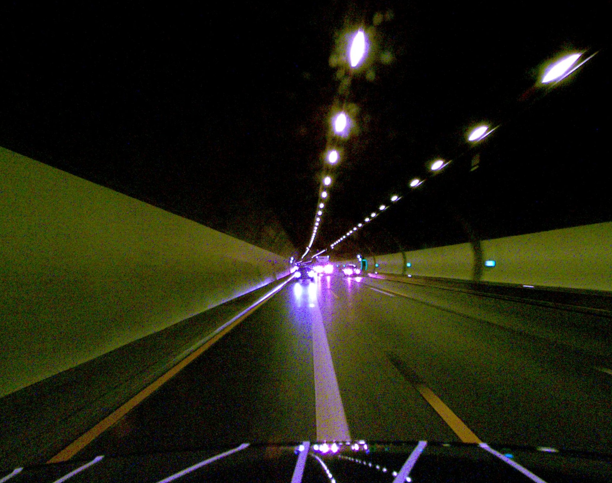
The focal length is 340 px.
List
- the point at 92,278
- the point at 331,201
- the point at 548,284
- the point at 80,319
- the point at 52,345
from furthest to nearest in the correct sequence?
the point at 331,201 → the point at 548,284 → the point at 92,278 → the point at 80,319 → the point at 52,345

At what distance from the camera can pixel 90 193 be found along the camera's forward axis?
5978 millimetres

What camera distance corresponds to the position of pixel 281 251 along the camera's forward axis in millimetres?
43368

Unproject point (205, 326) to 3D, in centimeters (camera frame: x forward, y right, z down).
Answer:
(930, -277, 233)

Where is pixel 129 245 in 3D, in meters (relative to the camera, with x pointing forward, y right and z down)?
(7.42, -3.79, 0.10)

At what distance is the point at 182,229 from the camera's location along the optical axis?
33.7ft

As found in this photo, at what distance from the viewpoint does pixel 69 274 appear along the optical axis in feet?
18.2

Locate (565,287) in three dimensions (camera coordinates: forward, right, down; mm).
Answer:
(17047, 12919, 2348)

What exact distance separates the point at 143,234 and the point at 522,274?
2128 cm

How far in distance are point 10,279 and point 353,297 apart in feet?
49.7

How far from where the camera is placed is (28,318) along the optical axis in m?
4.61

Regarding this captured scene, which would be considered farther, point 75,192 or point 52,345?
point 75,192

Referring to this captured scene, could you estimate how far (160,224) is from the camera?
883 cm

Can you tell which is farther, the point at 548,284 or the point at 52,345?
the point at 548,284

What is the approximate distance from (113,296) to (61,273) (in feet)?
4.66

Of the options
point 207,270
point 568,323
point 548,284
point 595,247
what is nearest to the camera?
point 568,323

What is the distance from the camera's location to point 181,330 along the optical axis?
8685 mm

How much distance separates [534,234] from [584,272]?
3887 mm

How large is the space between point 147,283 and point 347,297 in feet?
38.5

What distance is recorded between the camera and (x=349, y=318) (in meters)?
10.8

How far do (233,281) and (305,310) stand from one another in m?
5.21

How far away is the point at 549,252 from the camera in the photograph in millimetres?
18540
